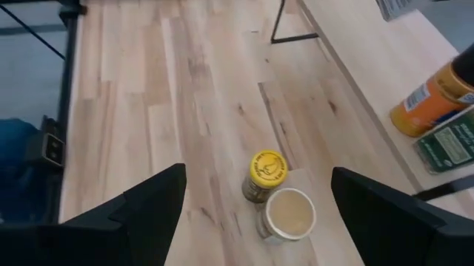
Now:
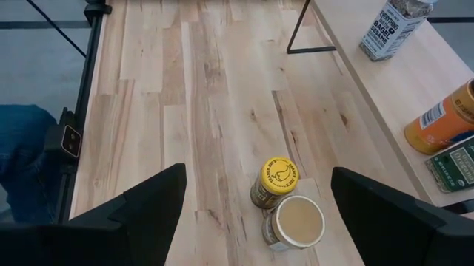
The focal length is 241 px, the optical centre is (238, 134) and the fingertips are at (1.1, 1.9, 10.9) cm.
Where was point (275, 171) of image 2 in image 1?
[264, 165]
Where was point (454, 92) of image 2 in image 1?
[436, 72]
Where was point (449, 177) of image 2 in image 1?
[436, 158]
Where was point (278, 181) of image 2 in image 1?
[266, 175]
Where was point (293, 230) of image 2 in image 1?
[284, 223]
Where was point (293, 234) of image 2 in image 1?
[285, 227]
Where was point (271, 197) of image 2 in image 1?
[262, 191]
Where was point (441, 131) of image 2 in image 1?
[426, 112]
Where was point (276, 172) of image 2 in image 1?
[264, 166]
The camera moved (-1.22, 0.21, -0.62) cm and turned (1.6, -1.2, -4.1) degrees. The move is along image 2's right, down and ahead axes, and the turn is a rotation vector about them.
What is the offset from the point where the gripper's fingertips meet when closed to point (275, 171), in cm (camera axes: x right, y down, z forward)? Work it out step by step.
In image 1: (264, 165)
Lens distortion: small
With the camera's turn undone = (264, 165) rotated by (-1.6, 1.2, 4.1) degrees = (267, 174)
Parallax in x = 267 - 275 = -8 px, too small to triangulate
Estimated depth ~ 30.6 cm
Right of the camera = (x - centre x) * depth / focal length = (275 - 238) * 30.6 / 241 = 4.7 cm
Down from the camera = (y - centre y) * depth / focal length = (171 - 134) * 30.6 / 241 = 4.7 cm
Offset = (right, down, depth) - fingertips = (4.7, 4.7, 30.6) - (1.1, 1.9, 10.9) = (3.6, 2.8, 19.7) cm
Between the fingers? no
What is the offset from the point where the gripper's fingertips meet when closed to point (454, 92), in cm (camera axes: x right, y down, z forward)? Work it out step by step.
In image 1: (436, 72)
Lens distortion: small
With the camera's turn undone = (436, 72) rotated by (-1.6, 1.2, 4.1) degrees = (447, 93)
Parallax in x = 447 - 454 = -7 px, too small to triangulate
Estimated depth ~ 24.6 cm
Right of the camera ~ 22.3 cm
Down from the camera ~ -4.4 cm
Offset = (right, down, depth) - fingertips = (22.3, -4.4, 24.6) - (1.1, 1.9, 10.9) = (21.2, -6.3, 13.7) cm
Between the fingers? no
